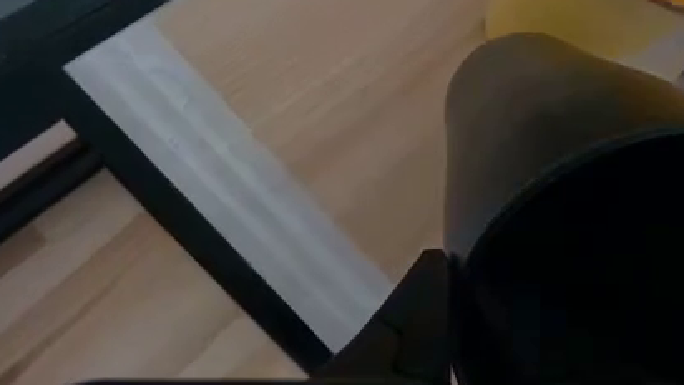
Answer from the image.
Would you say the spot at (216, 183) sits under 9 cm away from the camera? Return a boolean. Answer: False
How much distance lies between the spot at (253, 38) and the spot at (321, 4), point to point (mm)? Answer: approx 36 mm
